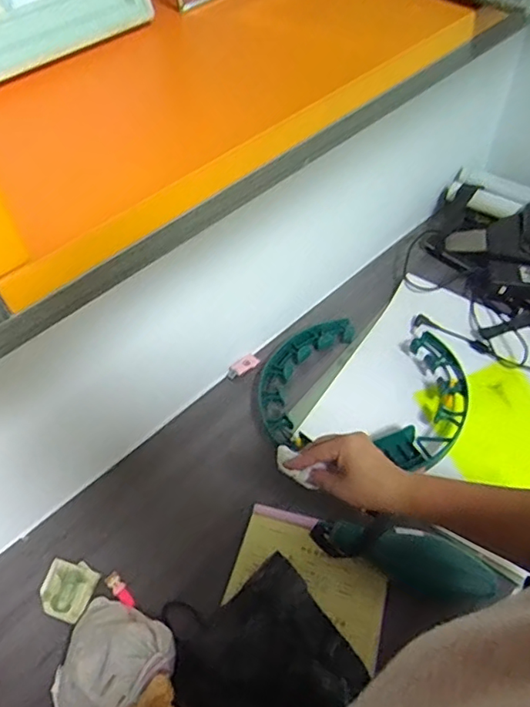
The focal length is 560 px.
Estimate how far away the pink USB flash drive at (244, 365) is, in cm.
90.8
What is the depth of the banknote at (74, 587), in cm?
70.6
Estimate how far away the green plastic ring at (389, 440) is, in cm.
84.3
